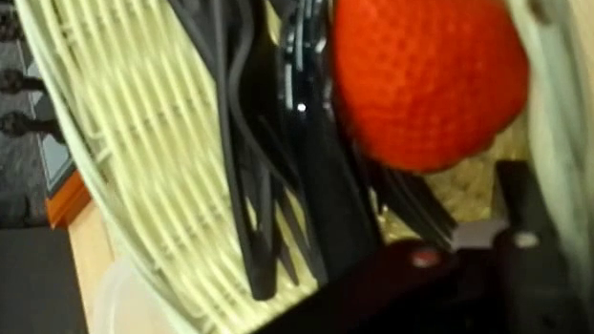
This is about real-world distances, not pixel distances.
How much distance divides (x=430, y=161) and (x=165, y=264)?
105 millimetres

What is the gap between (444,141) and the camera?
5.97 inches

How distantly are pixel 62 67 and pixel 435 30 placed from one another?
0.415 feet

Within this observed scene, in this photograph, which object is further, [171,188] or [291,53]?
[171,188]

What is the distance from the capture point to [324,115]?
0.168 metres

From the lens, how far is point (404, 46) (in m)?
0.147

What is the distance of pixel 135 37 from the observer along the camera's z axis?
0.754ft

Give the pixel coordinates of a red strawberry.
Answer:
(430, 67)

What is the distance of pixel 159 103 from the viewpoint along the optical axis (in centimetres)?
23.3

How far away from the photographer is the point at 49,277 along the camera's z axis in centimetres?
251.8

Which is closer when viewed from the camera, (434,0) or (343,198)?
(434,0)

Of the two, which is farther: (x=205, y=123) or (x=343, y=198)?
(x=205, y=123)

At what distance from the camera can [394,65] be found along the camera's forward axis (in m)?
0.149

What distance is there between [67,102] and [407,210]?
111mm

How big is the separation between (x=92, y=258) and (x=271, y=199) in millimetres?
484

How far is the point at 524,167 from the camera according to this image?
0.156 meters

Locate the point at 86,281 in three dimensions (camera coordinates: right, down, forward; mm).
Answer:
(-176, 98, 647)

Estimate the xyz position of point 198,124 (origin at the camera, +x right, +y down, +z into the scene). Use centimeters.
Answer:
(-3.1, -1.4, 23.5)

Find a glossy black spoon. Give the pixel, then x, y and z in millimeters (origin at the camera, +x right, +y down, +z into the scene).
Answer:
(310, 73), at (3, -22, 168)
